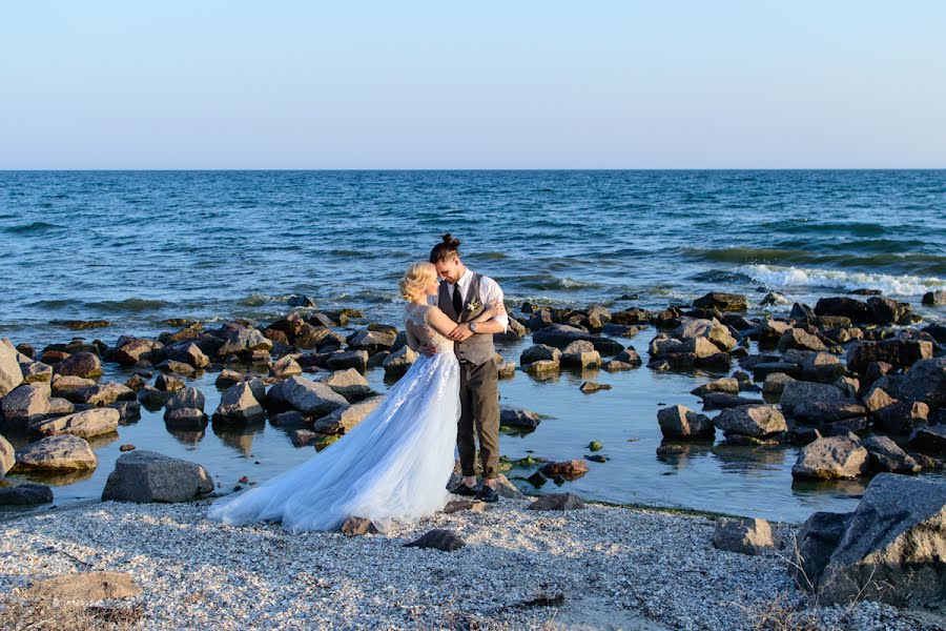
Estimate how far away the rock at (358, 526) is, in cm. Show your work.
Edge pixels: (341, 530), (376, 526)
Real size ≈ 27.9 cm
Size in pixels = √((376 - 341)² + (530 - 526)²) = 35 px
Focal length ≈ 970 px
Distance = focal length · real size / size in pixels = 970 · 27.9 / 35 = 773.2 cm
